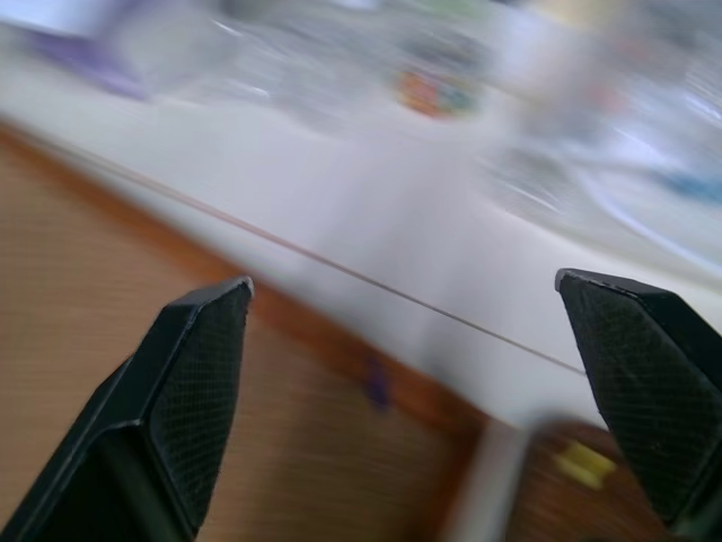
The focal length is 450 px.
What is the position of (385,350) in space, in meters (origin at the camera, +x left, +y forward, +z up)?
(-0.014, 0.207, -0.037)

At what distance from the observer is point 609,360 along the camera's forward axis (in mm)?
81

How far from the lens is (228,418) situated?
0.273 ft

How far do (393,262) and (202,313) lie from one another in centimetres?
17.4

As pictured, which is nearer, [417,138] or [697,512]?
[697,512]

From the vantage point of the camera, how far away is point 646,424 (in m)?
0.07

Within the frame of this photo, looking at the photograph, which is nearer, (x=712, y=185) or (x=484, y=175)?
(x=712, y=185)

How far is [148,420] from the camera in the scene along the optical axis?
0.06 m

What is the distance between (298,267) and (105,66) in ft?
0.68

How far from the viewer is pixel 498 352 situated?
21.1cm

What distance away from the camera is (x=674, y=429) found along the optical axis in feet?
0.21

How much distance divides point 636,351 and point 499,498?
0.372 feet

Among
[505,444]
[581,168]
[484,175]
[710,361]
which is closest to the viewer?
[710,361]

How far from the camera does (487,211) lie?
272mm

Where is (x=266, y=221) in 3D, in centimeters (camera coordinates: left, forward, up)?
(5.0, 25.3, 2.7)

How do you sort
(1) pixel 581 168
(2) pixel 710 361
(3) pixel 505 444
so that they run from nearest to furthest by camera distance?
(2) pixel 710 361, (3) pixel 505 444, (1) pixel 581 168

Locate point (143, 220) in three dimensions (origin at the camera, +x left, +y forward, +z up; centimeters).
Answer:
(11.2, 23.3, 2.6)

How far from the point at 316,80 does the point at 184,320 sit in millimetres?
286

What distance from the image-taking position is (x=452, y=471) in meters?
0.17

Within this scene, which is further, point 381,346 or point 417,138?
point 417,138

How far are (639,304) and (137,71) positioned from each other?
35.6 cm

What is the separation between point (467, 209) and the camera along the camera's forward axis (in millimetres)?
272
